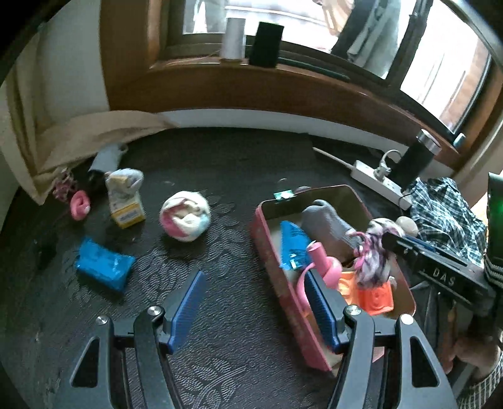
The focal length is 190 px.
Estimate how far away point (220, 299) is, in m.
0.227
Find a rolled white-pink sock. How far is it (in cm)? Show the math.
Position in the image: (184, 215)
Opposite edges: (166, 233), (205, 198)
Apparent span = sqrt((205 - 166)^2 + (233 - 198)^2) = 52 px
Real span ≈ 7.0 cm
Distance from the camera = focal length * real span / apparent span = 190 * 7.0 / 52 = 25.6 cm
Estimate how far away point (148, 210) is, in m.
0.274
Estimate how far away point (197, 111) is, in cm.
37.5
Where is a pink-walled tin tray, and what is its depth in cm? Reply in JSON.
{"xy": [267, 239], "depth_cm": 22.1}
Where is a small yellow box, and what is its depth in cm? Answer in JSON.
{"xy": [125, 214], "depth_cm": 23.0}
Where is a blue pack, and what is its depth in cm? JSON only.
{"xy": [103, 266], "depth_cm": 19.5}
